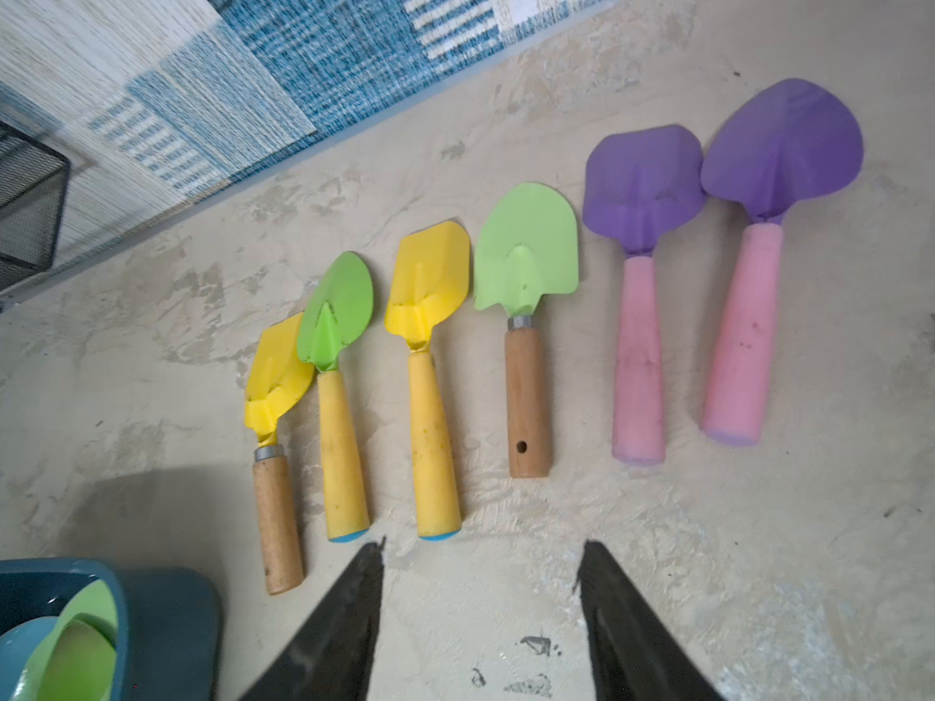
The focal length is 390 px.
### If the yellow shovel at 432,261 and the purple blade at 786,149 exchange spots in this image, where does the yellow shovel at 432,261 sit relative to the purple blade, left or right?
right

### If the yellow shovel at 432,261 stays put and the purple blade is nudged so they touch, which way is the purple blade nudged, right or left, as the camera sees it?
left

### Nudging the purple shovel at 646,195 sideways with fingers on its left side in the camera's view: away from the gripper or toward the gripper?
away from the gripper

